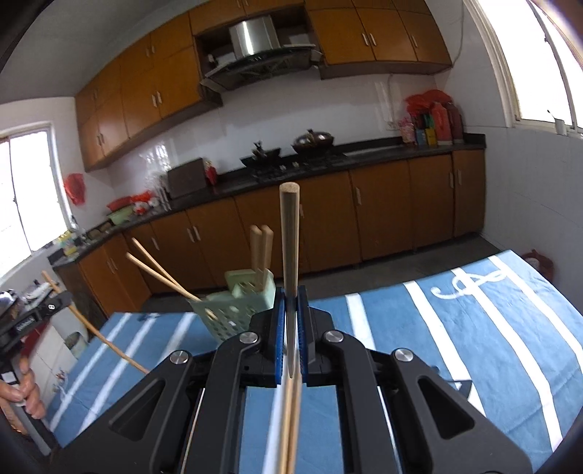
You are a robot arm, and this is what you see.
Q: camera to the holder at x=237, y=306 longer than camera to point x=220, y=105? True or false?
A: false
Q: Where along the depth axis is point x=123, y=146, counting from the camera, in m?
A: around 1.577m
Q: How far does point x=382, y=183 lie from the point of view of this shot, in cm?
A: around 135.6cm
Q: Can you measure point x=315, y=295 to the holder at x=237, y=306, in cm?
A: around 122.4cm
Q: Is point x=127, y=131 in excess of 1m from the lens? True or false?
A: true
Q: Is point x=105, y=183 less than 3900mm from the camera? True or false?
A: true
